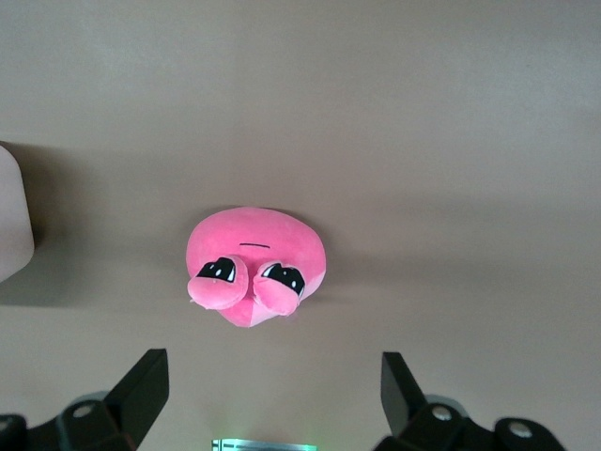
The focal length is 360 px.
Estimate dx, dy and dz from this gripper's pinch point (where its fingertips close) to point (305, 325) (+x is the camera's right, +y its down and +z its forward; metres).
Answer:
(0.016, 0.101, 0.430)

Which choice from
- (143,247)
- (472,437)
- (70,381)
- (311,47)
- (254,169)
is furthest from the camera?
(70,381)

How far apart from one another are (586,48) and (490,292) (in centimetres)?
35.9

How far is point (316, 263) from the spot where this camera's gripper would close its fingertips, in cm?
30.1

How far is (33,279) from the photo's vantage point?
0.571 m

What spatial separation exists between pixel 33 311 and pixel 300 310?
438 mm

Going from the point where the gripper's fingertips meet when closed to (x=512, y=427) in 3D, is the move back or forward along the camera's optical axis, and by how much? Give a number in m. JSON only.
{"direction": "back", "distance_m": 0.067}

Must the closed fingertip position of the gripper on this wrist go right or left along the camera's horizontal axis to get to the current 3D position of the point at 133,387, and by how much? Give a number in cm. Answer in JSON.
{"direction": "left", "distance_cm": 4.5}

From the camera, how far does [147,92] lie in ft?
1.597

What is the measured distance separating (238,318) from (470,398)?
0.484 metres

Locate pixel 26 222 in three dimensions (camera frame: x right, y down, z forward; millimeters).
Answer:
(-396, -7, 517)

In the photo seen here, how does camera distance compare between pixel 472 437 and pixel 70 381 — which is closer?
pixel 472 437

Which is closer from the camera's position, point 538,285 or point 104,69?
point 104,69

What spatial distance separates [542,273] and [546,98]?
263mm

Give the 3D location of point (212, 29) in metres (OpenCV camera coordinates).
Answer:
(-0.116, -0.254, 0.464)

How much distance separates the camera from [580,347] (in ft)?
1.979

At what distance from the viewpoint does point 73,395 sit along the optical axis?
0.638 meters

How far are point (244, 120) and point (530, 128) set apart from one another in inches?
15.53

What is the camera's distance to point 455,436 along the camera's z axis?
9.5 cm

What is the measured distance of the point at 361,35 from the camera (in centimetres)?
46.5

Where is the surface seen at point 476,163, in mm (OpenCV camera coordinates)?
(247, -91, 513)

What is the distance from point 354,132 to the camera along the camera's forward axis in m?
0.501

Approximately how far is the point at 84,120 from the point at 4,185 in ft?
0.434

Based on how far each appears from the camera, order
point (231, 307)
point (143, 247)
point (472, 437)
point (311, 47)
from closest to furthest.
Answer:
point (472, 437), point (231, 307), point (311, 47), point (143, 247)

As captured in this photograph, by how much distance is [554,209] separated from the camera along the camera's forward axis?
533mm

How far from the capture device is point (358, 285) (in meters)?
0.571
